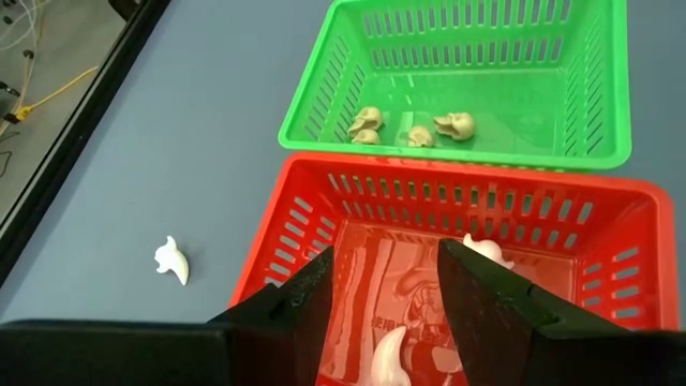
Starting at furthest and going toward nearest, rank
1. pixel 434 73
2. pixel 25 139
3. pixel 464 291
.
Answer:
pixel 25 139, pixel 434 73, pixel 464 291

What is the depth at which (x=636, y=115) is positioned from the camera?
183mm

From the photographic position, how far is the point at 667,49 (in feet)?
0.634

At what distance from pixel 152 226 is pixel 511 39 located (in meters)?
0.279

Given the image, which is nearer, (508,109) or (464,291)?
(464,291)

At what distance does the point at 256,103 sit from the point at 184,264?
13.9 cm

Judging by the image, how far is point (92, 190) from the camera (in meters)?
0.309

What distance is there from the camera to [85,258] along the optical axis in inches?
10.77

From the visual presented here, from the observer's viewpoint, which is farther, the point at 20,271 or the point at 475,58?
the point at 20,271

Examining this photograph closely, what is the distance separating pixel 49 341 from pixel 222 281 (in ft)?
0.650

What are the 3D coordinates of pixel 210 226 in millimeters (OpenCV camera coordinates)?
(-96, 22, 246)

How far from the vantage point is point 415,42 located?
0.225 m

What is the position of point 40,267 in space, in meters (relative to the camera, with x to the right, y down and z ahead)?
(-0.255, 0.060, 0.287)

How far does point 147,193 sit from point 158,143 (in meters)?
0.051

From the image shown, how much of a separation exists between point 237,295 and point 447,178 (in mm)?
103

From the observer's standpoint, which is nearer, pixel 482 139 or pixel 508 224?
pixel 508 224

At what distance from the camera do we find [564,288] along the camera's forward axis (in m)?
0.158

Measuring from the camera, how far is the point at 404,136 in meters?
0.223

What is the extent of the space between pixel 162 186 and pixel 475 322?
0.273m

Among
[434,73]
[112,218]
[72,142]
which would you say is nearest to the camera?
[434,73]

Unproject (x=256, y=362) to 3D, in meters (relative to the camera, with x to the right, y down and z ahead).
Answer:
(-0.011, 0.021, 0.044)

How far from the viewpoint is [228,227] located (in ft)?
0.788

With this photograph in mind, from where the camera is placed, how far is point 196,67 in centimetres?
34.1
